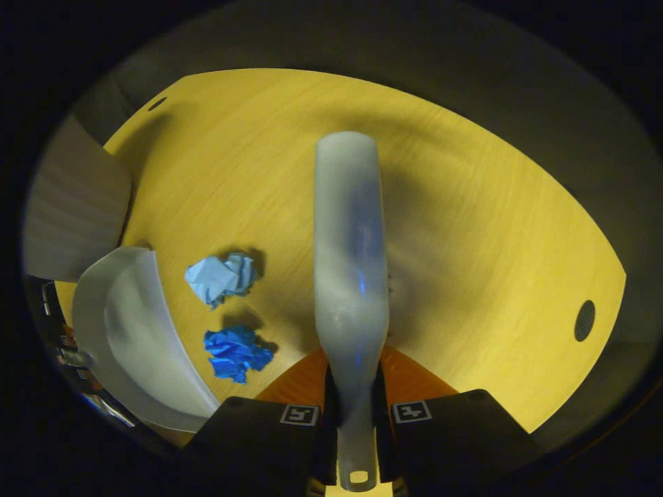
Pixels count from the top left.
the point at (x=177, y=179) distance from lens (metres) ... 0.186
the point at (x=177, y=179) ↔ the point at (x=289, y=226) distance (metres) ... 0.156
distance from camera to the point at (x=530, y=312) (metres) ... 0.123
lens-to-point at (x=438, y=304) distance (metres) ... 0.136
